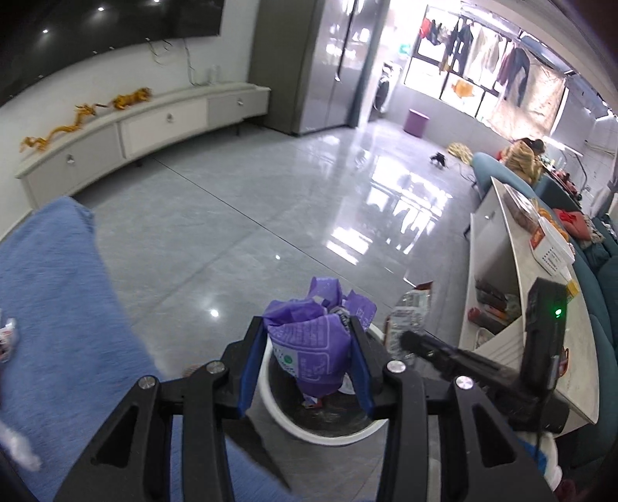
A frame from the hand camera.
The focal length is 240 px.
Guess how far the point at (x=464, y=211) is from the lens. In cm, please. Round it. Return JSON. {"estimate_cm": 151}
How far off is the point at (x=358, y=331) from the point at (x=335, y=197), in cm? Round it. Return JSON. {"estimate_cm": 116}
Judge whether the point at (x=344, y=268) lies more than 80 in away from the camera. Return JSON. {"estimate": false}
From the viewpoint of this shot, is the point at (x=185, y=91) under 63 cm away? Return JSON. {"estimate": false}
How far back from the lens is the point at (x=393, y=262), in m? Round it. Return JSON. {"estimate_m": 0.94}
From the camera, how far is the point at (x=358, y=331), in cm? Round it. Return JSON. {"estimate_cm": 10}
